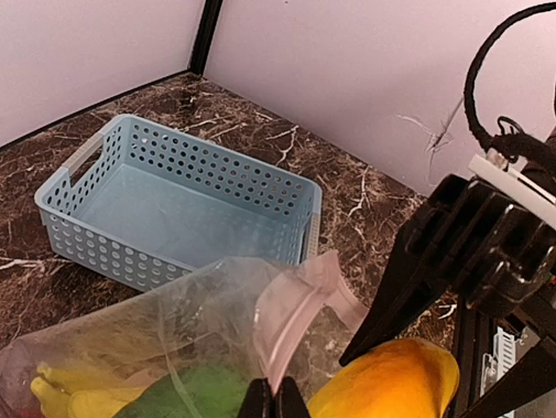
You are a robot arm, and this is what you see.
(1) Which of the spot at pixel x=532, y=244 and the spot at pixel x=351, y=107 is at the front, depth-wise? Reply in plain English.
Solution: Comparing the spot at pixel x=532, y=244 with the spot at pixel x=351, y=107, the nearer to the camera is the spot at pixel x=532, y=244.
(2) Looking at this photo, what's the depth of the spot at pixel x=400, y=130? Reply in plain English.
Solution: Seen from the camera, the spot at pixel x=400, y=130 lies at a depth of 30.9 inches.
(3) depth check: the spot at pixel x=510, y=347 beyond the spot at pixel x=139, y=2? Return a boolean.
Solution: False
(4) Depth reading at the spot at pixel x=527, y=120? Reply in plain English.
Solution: The spot at pixel x=527, y=120 appears at a camera distance of 25.5 inches.
(5) Tell me the distance between the spot at pixel x=527, y=120 and the spot at pixel x=510, y=347. Reply in plain English.
Solution: The segment joining the spot at pixel x=527, y=120 and the spot at pixel x=510, y=347 has a length of 17.7 inches.
(6) Camera-to-spot at pixel x=111, y=42 range? Reply in plain English.
Solution: Relative to the camera, the spot at pixel x=111, y=42 sits at a depth of 23.5 inches.
